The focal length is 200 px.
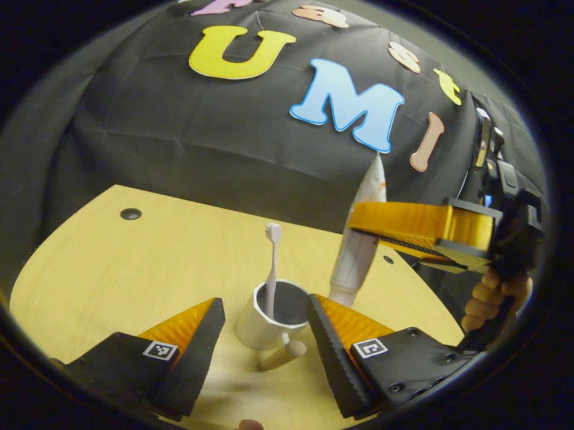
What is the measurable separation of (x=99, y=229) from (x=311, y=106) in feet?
2.161

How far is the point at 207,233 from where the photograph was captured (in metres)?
0.413

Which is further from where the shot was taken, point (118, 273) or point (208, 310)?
point (118, 273)

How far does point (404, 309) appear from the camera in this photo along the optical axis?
37.5 centimetres

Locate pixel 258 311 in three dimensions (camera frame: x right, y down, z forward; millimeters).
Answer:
(-26, 113, 172)

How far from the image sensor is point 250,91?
426mm

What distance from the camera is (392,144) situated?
57.0 cm

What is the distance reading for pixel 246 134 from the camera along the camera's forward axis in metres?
0.489

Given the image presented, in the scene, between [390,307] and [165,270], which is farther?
[390,307]

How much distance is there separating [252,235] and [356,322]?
41.2 centimetres

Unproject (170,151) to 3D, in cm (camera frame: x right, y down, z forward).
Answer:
(-33.6, -21.6, 45.8)

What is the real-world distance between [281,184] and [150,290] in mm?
494

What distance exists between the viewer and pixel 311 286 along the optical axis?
0.370m

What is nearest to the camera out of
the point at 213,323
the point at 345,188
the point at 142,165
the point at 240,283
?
the point at 213,323

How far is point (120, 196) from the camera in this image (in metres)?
0.390

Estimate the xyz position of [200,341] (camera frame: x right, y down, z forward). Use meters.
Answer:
(-0.044, 0.078, 0.073)

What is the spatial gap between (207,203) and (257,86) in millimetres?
448

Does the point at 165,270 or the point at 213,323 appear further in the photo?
the point at 165,270

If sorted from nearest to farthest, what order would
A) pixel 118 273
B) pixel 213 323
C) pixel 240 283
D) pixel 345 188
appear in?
1. pixel 213 323
2. pixel 118 273
3. pixel 240 283
4. pixel 345 188

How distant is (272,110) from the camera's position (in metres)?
0.468

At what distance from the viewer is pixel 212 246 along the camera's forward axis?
0.378 m

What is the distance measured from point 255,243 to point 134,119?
1.874 ft

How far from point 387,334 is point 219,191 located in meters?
0.582
